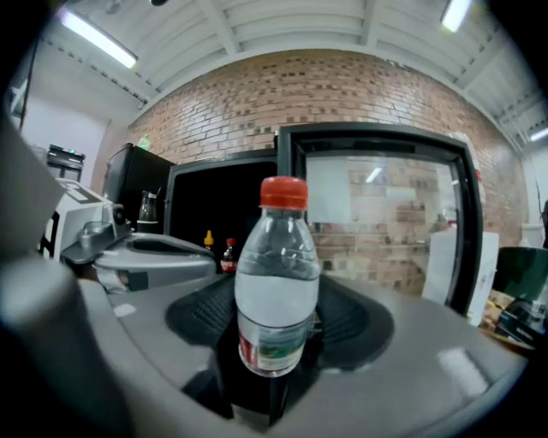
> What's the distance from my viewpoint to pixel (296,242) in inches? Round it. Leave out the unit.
3
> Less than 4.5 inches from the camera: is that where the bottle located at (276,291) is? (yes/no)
yes
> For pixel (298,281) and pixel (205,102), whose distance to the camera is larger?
pixel (205,102)
